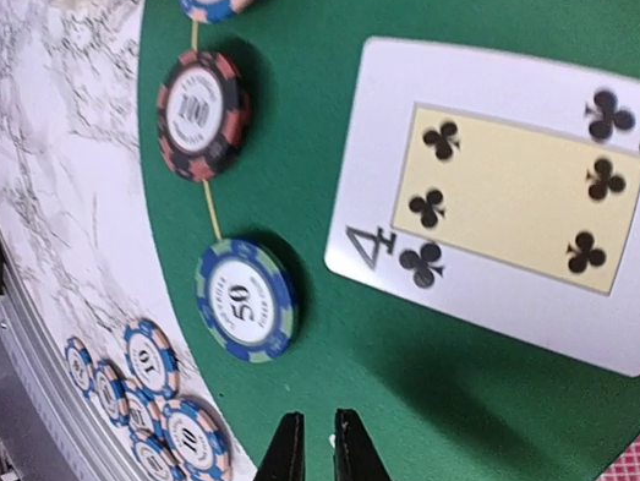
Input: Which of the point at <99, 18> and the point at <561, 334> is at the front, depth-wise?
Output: The point at <561, 334>.
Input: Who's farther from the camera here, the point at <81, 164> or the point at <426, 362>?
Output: The point at <81, 164>.
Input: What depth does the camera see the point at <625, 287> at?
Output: About 7.6 cm.
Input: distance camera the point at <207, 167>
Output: About 12.3 cm.
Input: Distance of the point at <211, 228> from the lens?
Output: About 14.0 cm.
